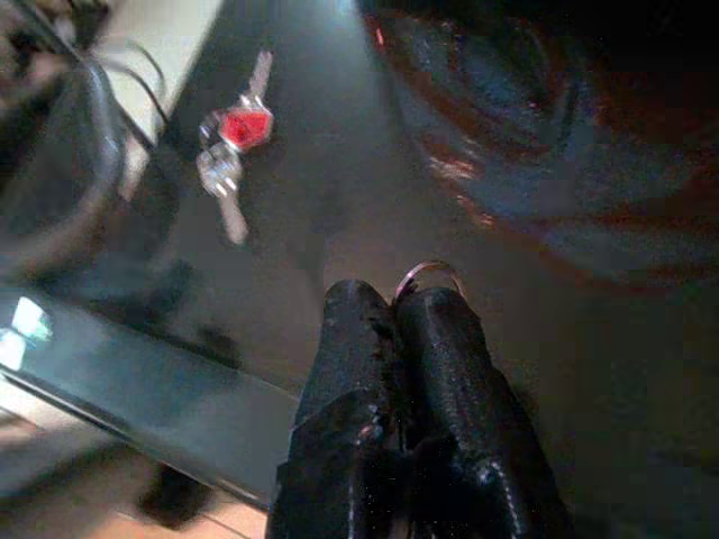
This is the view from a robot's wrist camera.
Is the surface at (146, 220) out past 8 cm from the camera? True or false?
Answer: true
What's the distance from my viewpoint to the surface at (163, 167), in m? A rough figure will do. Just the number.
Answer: 0.21
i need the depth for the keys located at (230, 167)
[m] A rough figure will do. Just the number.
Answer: 0.18
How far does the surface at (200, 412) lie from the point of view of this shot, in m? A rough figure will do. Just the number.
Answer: 0.16
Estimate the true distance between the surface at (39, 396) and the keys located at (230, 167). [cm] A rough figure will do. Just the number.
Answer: 12
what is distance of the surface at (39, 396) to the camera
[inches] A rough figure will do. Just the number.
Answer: 7
